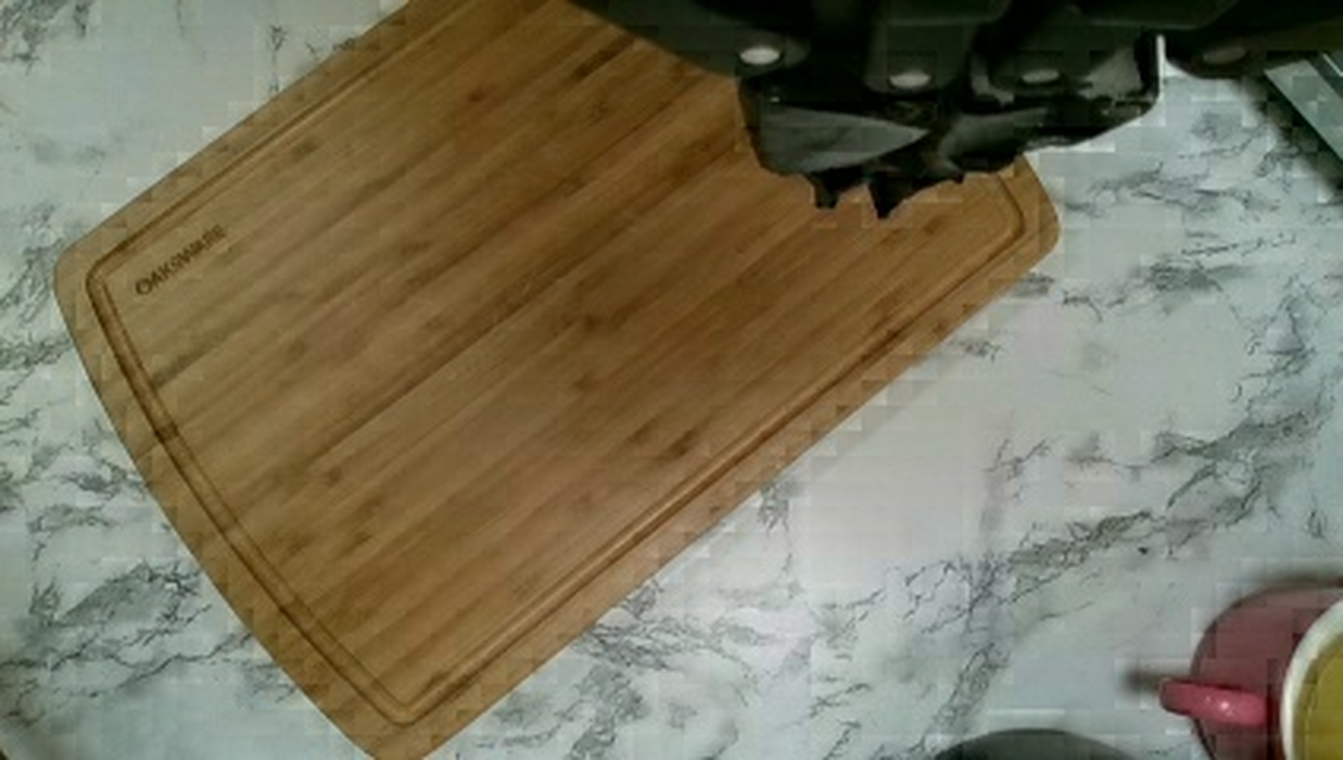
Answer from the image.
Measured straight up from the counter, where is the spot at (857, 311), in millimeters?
18 mm
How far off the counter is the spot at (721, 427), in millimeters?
15 mm
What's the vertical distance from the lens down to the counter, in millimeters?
459 mm
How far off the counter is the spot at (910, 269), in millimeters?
18 mm
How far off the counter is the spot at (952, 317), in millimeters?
17 mm
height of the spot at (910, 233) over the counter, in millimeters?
18 mm
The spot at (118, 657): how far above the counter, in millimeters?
0 mm
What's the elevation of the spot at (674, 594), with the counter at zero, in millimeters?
0 mm
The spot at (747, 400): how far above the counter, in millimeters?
16 mm
